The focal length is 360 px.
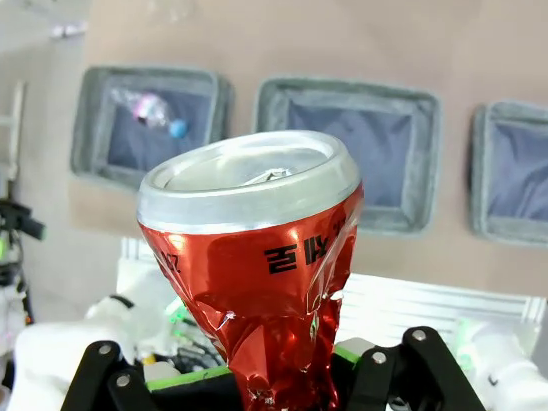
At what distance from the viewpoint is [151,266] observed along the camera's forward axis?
853 mm

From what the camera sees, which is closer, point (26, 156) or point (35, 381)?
point (35, 381)

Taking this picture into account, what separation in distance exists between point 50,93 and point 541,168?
2.203 metres

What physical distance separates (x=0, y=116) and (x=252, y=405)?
2418 millimetres

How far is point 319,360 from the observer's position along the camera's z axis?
0.331 feet

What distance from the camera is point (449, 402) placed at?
0.082 meters

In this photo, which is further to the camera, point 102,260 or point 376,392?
point 102,260

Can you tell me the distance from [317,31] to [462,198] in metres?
0.381

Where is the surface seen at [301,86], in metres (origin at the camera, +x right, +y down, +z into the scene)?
(0.045, -0.192, 0.570)

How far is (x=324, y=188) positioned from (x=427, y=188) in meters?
0.500

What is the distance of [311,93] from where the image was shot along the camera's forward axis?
1.941 ft

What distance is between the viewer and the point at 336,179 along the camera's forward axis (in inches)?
3.55

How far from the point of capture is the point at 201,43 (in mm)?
639

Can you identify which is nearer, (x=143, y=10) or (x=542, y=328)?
(x=143, y=10)

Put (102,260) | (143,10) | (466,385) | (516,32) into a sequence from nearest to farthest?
(466,385) → (516,32) → (143,10) → (102,260)

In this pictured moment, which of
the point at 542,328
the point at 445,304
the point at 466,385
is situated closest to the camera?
the point at 466,385

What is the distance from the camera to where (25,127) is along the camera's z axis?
1.819 m

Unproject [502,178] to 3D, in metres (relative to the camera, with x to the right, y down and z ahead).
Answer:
(0.394, -0.051, 0.546)

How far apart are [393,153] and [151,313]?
57.1cm

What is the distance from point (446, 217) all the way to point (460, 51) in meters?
0.293

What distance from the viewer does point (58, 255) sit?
6.068 feet

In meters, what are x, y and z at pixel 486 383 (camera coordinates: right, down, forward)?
(0.437, 0.353, 0.592)

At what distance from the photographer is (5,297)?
1843mm
